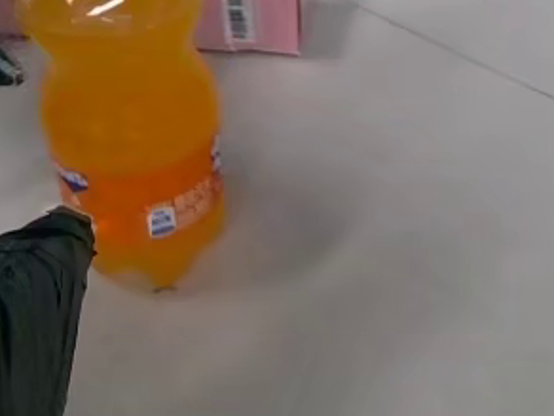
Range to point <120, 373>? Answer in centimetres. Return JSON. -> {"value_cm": 25.6}
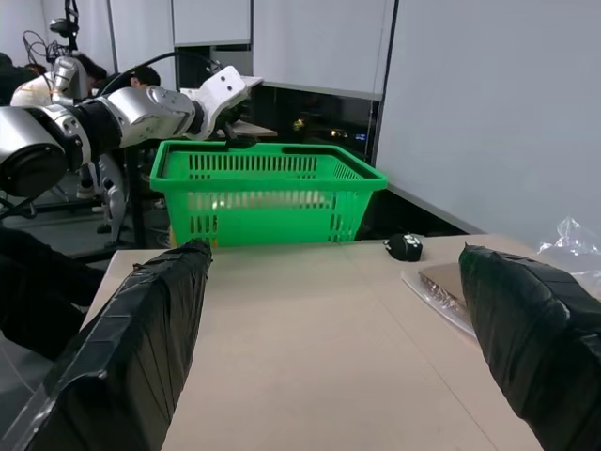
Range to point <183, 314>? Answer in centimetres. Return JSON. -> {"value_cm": 8.0}
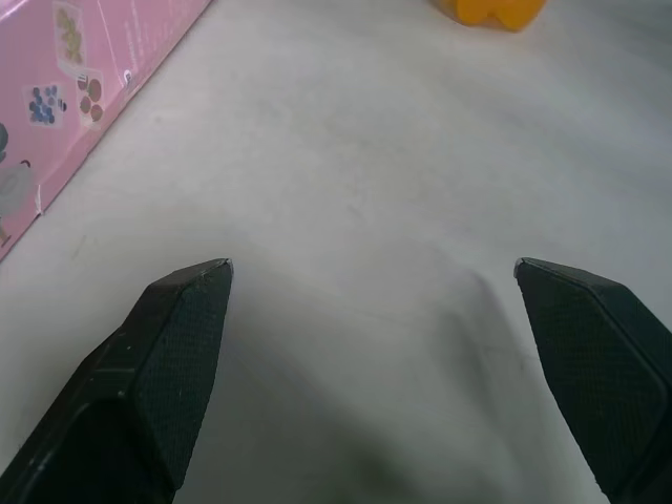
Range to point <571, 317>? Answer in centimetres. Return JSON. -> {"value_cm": 7.7}
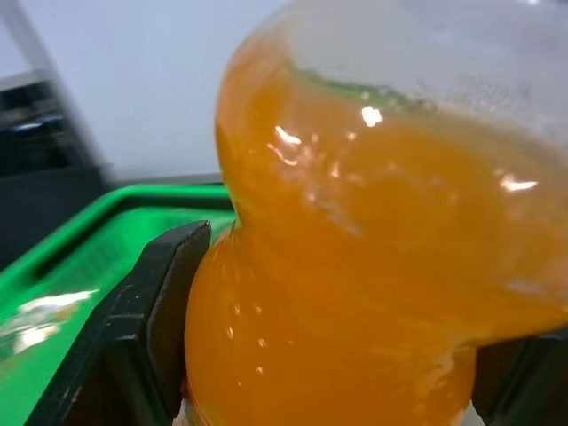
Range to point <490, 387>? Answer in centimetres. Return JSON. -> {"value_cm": 6.6}
